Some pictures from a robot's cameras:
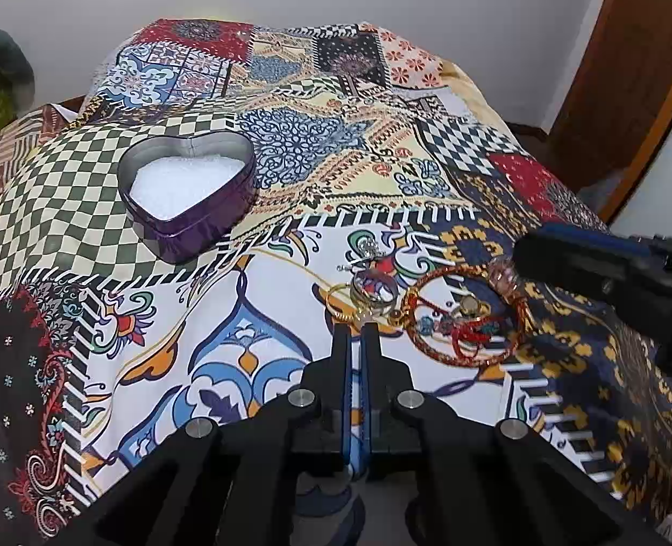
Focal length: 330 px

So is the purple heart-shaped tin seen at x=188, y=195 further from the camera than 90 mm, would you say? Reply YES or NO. YES
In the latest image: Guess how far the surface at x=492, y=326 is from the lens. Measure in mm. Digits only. 138
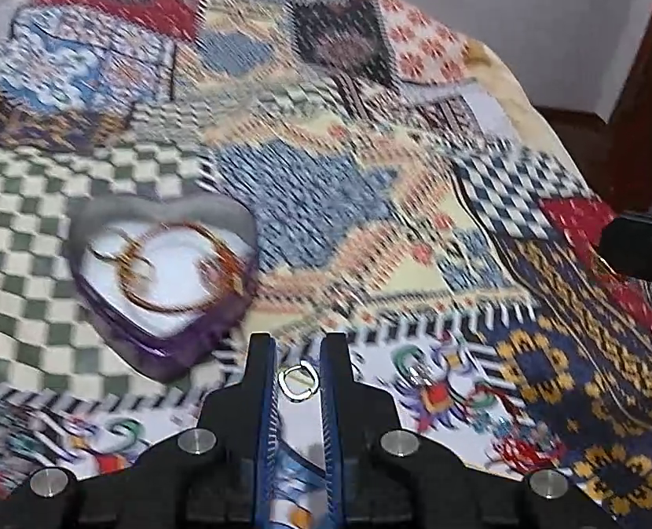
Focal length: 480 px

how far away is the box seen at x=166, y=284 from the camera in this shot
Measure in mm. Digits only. 217
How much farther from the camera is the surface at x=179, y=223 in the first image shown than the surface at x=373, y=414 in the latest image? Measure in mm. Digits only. 72
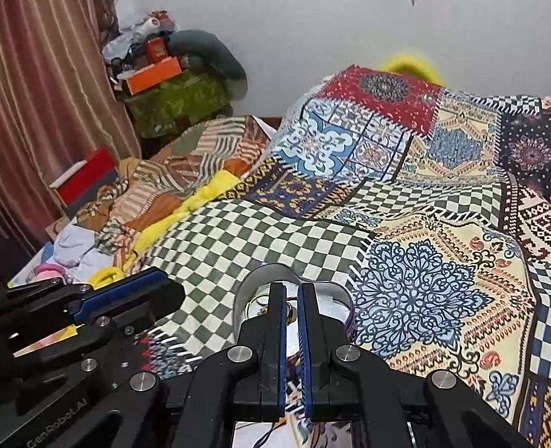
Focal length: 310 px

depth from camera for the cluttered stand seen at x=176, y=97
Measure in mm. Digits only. 1405
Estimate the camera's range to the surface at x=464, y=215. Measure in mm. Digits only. 297
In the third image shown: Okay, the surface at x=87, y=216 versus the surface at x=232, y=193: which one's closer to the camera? surface at x=232, y=193
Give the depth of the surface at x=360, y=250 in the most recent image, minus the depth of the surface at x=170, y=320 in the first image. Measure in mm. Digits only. 135
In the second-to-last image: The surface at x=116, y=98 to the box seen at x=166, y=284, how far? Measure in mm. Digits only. 316
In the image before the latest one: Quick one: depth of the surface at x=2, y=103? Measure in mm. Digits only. 344
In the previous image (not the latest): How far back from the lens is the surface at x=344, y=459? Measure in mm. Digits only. 81
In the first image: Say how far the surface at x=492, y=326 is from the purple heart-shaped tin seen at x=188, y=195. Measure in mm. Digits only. 184
